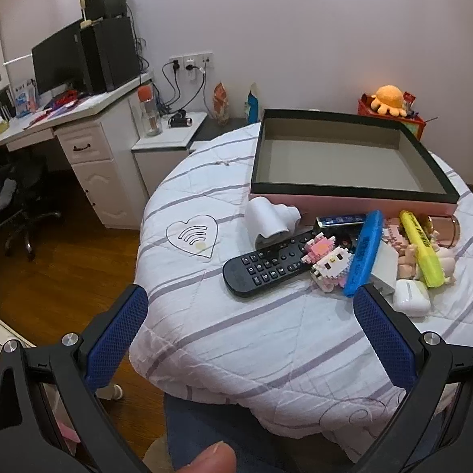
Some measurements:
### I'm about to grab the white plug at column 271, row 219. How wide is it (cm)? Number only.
6

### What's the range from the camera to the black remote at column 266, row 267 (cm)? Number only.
24

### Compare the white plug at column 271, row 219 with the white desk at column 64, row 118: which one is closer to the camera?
white plug

